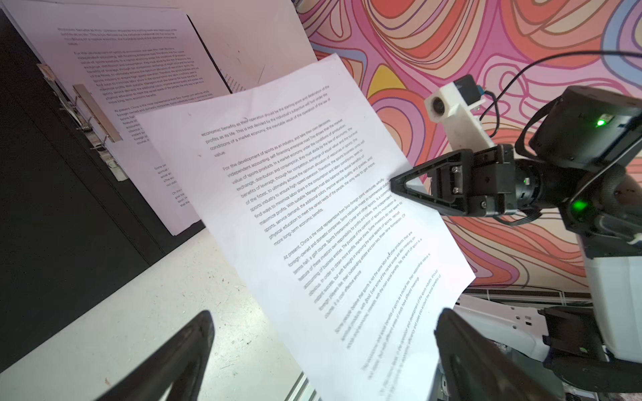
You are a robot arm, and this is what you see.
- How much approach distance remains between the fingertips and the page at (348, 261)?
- 9.5 cm.
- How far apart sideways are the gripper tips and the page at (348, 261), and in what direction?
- 2.5 cm to the right.
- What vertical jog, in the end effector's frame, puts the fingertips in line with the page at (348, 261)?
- 5.1 cm down.
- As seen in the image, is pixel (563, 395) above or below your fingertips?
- Below.
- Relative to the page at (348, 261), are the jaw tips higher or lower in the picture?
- Lower.
